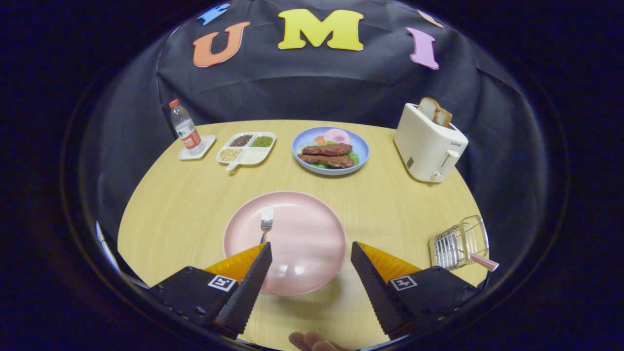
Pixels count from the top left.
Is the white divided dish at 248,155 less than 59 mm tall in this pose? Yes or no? yes
